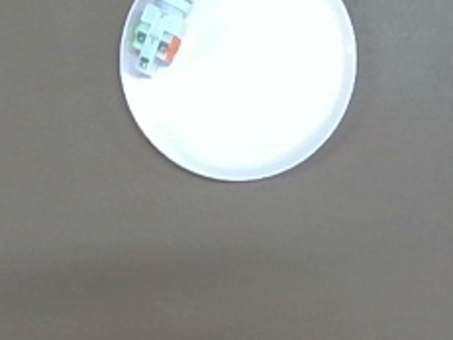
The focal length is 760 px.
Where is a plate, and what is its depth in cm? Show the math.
Position in the image: (251, 95)
Opposite edges: (120, 59), (355, 59)
Apparent size = 355 - 120 = 235 px
Physical size ≈ 18.4 cm
Depth = focal length · physical size / apparent size = 760 · 18.4 / 235 = 59.5 cm
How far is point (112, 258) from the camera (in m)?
0.635
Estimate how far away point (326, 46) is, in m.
0.598
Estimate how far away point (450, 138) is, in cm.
60.8
